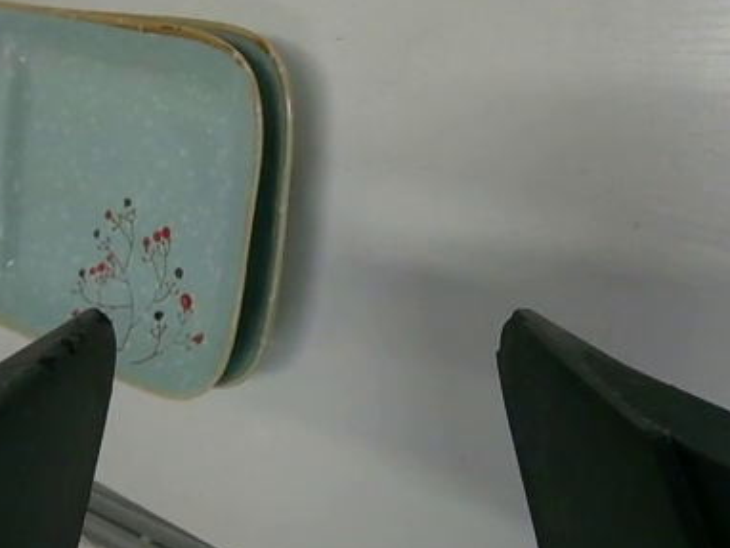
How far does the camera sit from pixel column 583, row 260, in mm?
219
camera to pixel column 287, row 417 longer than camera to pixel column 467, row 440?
yes
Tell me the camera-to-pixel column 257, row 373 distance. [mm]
295
